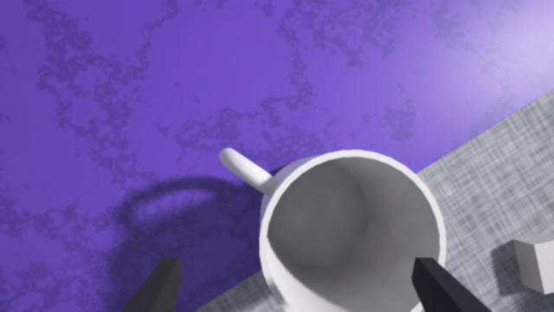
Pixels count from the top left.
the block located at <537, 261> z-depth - 10 in.
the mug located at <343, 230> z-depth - 10 in.
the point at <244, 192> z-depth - 10 in.
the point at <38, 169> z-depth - 10 in.
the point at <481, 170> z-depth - 11 in.
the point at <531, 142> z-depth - 11 in.
